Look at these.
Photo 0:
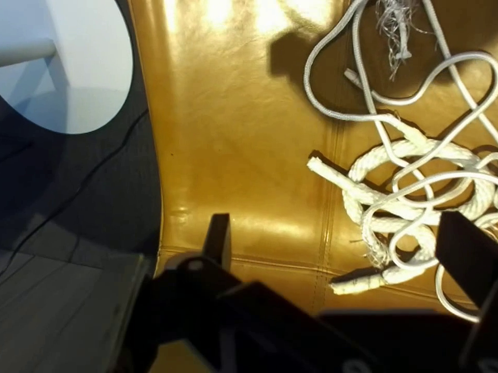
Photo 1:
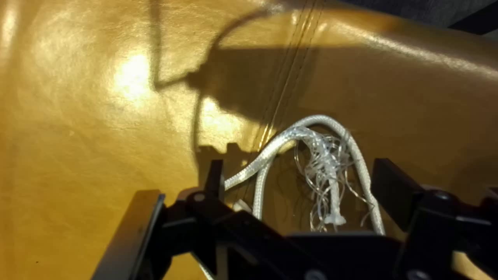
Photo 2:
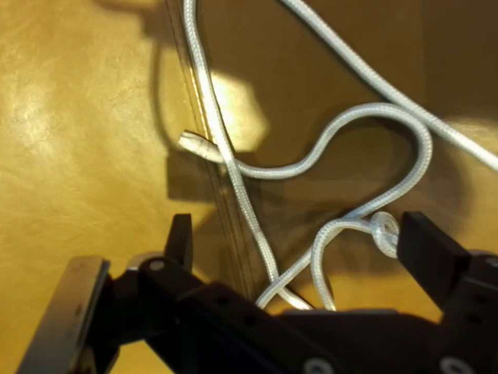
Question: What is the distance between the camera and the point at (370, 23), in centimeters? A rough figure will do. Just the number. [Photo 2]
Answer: 19

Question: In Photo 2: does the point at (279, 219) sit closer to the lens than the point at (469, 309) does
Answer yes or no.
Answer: no

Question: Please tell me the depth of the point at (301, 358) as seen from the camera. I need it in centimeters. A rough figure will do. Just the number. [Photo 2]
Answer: 7

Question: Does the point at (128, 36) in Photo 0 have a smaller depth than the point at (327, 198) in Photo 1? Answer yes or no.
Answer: no

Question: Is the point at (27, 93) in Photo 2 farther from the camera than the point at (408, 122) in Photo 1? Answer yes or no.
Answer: yes

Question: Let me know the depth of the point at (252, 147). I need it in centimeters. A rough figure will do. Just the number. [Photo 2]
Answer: 22

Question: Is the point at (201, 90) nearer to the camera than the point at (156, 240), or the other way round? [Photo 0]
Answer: point at (201, 90)

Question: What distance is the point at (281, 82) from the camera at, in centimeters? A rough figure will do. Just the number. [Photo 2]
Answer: 21

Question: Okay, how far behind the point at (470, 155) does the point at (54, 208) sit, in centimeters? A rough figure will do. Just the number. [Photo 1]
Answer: 4

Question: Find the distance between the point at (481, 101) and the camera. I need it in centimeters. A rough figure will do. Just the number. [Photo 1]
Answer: 17

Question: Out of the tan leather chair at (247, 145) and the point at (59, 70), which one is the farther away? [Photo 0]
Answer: point at (59, 70)

